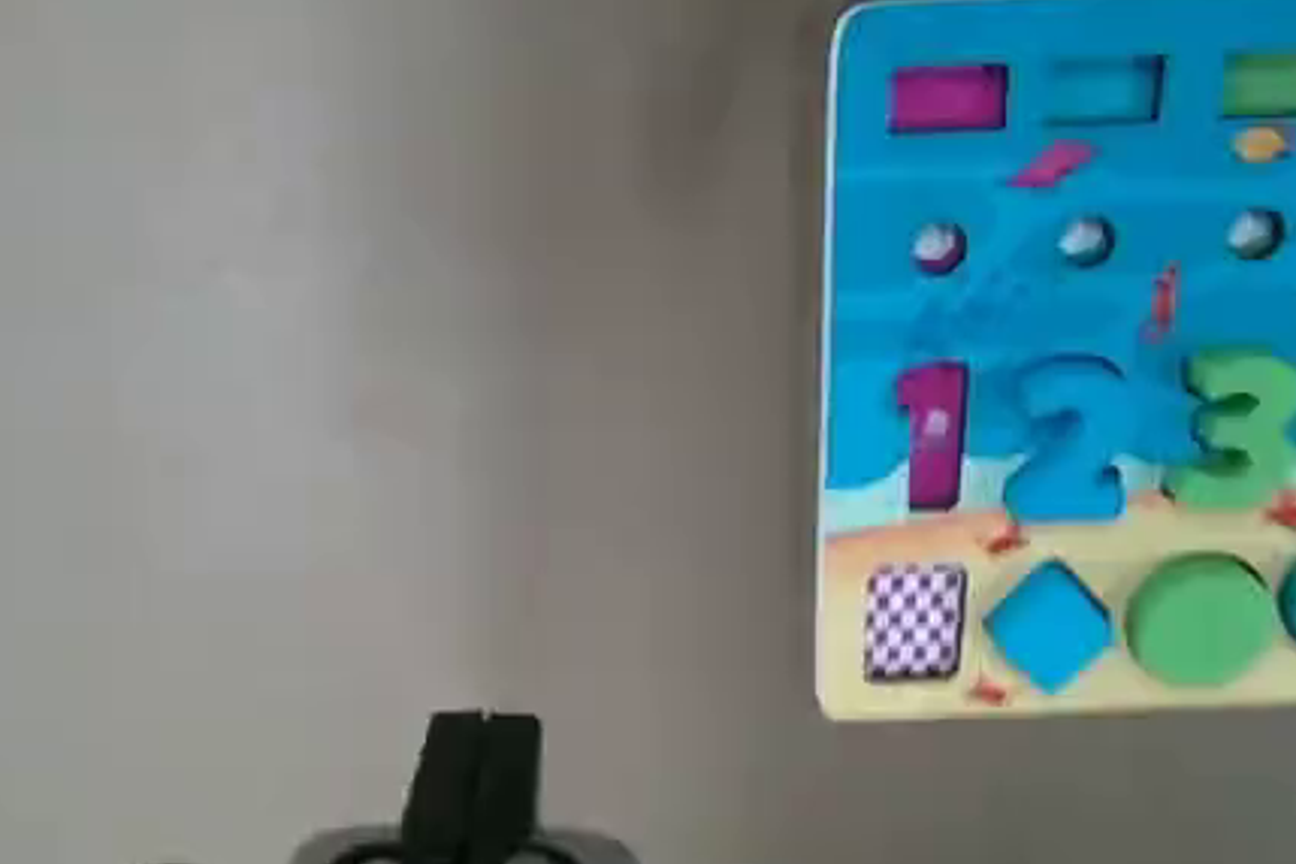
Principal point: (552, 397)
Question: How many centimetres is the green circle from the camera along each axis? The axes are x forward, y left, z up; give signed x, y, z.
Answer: (29.1, -16.2, -5.6)

